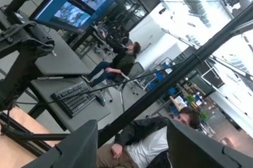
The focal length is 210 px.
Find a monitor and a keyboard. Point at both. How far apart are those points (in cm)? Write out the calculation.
Monitor: at (78, 2), depth ≈ 114.9 cm
Keyboard: at (75, 97), depth ≈ 119.9 cm
Difference in the image plane ≈ 52.8 cm
Depth difference = 119.9 − 114.9 = 5.0 cm
Straight-line distance = √(difference in the image plane² + depth difference²) = √(52.8² + 5.0²) = 53.0 cm
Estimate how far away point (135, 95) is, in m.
6.003
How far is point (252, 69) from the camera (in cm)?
408.2
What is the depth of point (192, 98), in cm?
517.8
